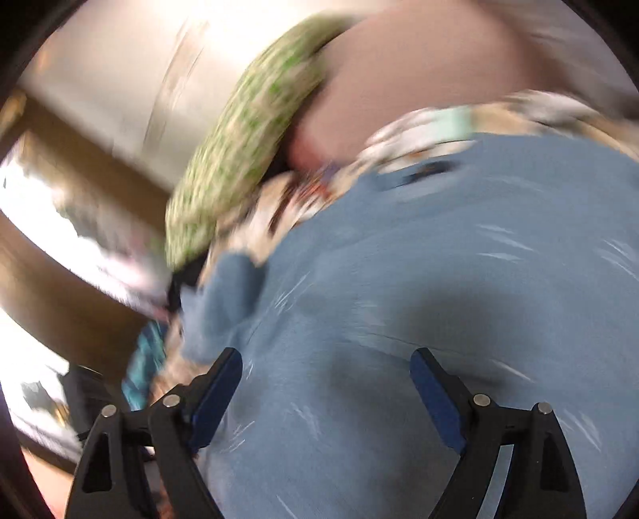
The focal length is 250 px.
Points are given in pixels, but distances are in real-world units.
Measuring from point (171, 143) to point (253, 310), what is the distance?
3.369 ft

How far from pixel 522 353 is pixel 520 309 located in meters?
0.03

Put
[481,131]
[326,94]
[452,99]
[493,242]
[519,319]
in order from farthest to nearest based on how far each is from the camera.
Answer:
[326,94] → [452,99] → [481,131] → [493,242] → [519,319]

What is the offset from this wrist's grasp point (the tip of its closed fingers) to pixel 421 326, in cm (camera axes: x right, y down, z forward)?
(6.4, -0.6, 2.6)

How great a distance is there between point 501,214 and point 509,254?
0.04 meters

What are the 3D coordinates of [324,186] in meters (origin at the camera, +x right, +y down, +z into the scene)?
(0.000, -0.154, 0.381)

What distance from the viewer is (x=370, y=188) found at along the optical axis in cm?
27.7

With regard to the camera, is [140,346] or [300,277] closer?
[300,277]

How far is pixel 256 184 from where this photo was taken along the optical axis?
475 mm

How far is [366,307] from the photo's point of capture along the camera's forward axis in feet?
0.64

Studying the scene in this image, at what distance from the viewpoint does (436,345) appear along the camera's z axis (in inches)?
5.63

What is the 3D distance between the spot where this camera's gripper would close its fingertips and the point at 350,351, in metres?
0.06

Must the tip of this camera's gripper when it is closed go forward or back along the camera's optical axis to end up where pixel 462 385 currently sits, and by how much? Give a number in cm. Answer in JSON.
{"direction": "back", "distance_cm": 5.2}

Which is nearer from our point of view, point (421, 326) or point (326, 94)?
point (421, 326)

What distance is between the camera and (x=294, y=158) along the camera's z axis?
1.460 ft

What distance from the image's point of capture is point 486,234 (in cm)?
14.8

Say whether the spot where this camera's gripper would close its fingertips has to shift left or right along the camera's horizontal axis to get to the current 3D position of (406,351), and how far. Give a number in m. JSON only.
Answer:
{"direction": "right", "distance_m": 0.054}

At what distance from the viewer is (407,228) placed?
20.5 centimetres

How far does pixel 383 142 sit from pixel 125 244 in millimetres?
1162

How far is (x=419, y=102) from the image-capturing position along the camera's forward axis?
261mm

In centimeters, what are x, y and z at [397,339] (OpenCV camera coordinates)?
(5.1, 4.0, 16.3)

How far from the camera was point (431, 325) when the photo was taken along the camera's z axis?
0.15 m

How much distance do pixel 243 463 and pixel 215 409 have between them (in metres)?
0.19

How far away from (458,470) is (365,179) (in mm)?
305

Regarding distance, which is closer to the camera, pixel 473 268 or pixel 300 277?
pixel 473 268

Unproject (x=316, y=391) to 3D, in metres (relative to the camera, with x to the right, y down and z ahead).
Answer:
(-0.006, 0.091, 0.190)

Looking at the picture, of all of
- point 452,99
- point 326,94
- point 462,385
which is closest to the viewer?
point 462,385
